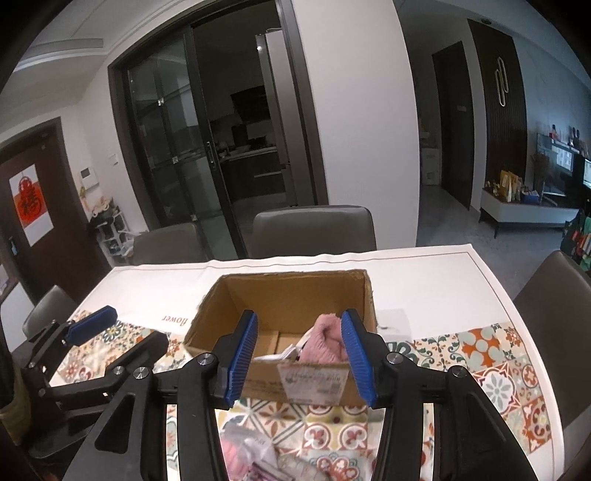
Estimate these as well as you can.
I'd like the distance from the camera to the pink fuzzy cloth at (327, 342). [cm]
Close to 29.5 centimetres.
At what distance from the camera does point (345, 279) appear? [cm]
Roughly 31.6 centimetres from the viewpoint.
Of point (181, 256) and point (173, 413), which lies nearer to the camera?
Pretty sure it's point (173, 413).
